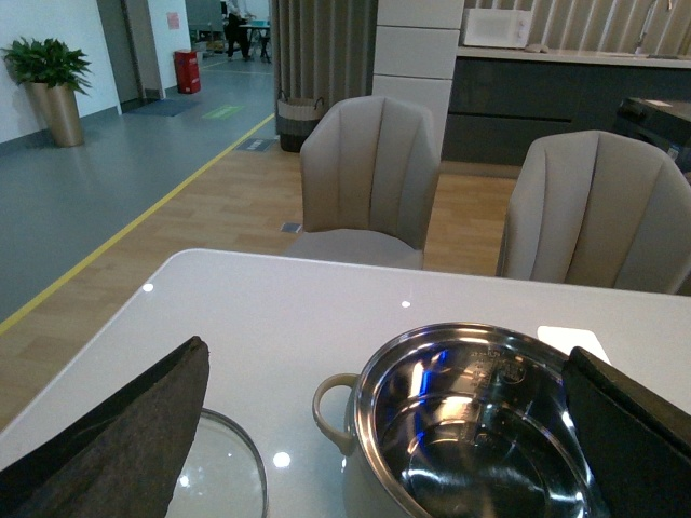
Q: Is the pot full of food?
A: No, it's empty.
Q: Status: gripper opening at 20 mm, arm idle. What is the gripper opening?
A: 20 mm
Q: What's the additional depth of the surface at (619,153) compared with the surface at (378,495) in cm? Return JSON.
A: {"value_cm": 74.5}
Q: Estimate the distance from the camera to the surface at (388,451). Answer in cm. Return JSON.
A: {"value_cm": 39.7}
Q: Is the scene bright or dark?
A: Bright
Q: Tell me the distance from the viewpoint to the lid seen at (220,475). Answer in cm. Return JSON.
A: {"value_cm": 44.6}
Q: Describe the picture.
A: An empty shiny metal pot and a round glass lid sit on a white table between two dark gripper fingers, with beige chairs and an office-like space behind.
